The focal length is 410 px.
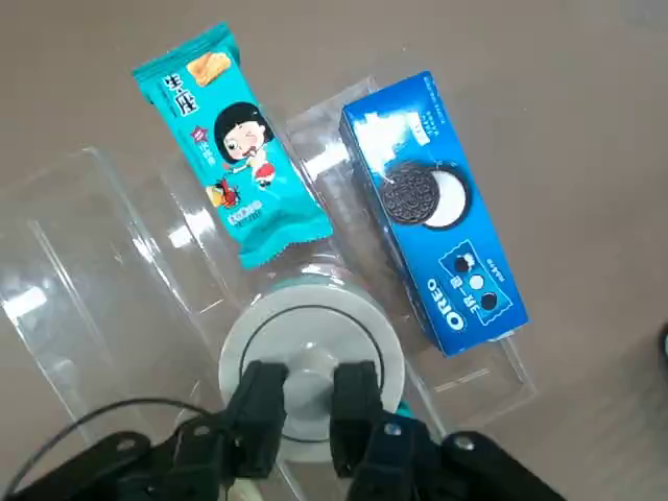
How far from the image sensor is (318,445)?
0.15m

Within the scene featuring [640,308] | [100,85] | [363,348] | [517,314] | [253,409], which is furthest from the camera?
[640,308]

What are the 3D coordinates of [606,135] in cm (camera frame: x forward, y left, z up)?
(34.4, -23.2, 10.3)

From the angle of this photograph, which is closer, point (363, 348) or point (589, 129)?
point (363, 348)

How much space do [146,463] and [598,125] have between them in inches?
15.74

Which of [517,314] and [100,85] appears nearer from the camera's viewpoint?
[517,314]

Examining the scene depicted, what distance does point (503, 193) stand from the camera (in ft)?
1.12

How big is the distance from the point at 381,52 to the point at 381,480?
328 millimetres

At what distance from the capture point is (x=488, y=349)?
351 mm

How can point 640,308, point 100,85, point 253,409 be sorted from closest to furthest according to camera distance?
point 253,409, point 100,85, point 640,308

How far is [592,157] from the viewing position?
0.34 metres

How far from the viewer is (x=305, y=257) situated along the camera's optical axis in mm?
338

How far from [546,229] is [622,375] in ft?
0.49

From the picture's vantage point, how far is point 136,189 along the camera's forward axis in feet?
1.08

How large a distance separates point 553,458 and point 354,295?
1.051ft

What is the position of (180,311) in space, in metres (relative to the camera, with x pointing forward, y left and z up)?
(0.338, 0.132, -0.048)

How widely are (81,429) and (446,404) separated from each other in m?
0.31

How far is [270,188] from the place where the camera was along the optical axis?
0.21 meters

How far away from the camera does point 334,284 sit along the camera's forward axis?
165 millimetres

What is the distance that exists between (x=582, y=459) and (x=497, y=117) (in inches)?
12.39

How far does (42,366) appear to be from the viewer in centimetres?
33.6

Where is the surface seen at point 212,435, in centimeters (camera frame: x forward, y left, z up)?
(9.9, 3.1, -4.5)
